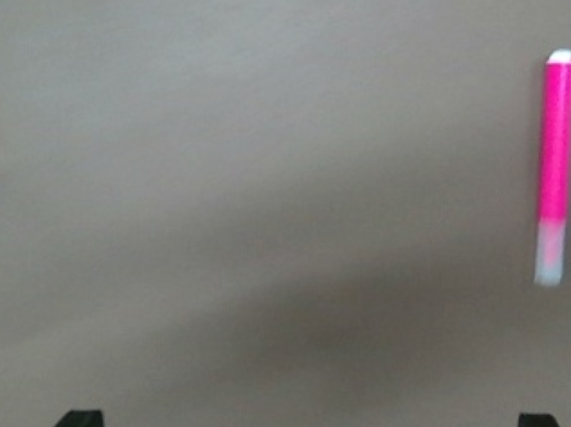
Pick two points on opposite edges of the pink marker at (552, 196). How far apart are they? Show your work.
True size ≈ 13.5 cm
Edge pixels: (546, 285), (562, 51)
Apparent size = √((562 − 546)² + (285 − 51)²) = 235 px
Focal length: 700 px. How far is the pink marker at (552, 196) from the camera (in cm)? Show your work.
Depth = focal length × true size ÷ apparent size = 700 × 13.5 ÷ 235 = 40.2 cm
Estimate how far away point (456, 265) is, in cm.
40.1
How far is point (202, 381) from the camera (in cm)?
39.4
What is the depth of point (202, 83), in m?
0.374
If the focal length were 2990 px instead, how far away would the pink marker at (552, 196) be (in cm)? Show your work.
Depth = focal length × true size ÷ apparent size = 2990 × 13.5 ÷ 235 = 171.8 cm
